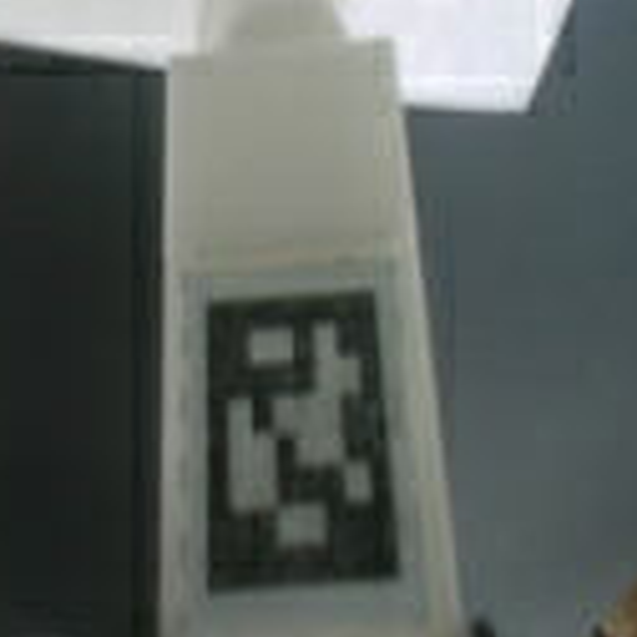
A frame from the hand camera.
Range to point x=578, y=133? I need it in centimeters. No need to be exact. 23 centimetres
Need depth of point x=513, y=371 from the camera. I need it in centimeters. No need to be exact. 29 centimetres
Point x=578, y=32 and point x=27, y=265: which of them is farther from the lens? Point x=27, y=265
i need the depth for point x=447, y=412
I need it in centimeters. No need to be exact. 31 centimetres
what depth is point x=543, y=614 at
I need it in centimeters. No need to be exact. 41 centimetres
